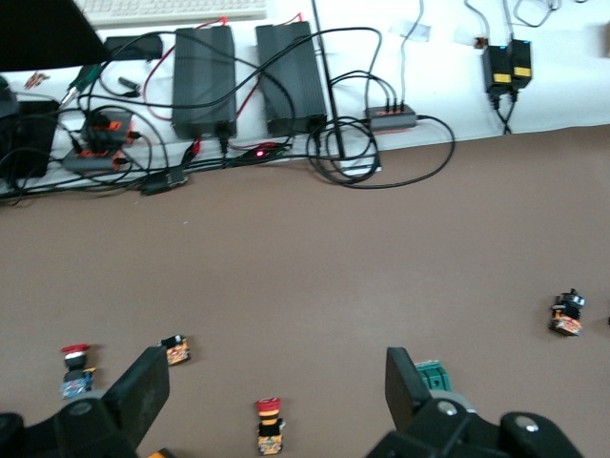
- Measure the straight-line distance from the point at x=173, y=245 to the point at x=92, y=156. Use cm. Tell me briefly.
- Somewhere around 24.1 centimeters.
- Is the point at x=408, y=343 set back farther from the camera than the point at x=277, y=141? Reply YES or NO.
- NO
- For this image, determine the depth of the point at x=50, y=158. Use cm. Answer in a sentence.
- It's roughly 71.1 centimeters from the lens.
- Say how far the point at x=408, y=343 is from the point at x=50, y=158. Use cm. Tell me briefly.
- About 75.3 centimeters, straight-line.
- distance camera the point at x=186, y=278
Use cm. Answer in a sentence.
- It's 65.1 centimeters away.
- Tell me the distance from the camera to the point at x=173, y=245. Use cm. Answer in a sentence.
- It's about 67.0 centimeters away.
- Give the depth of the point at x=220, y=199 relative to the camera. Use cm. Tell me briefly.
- 70.0 centimeters.
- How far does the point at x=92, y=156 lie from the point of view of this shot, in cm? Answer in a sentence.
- The point at x=92, y=156 sits about 70.1 centimeters away.
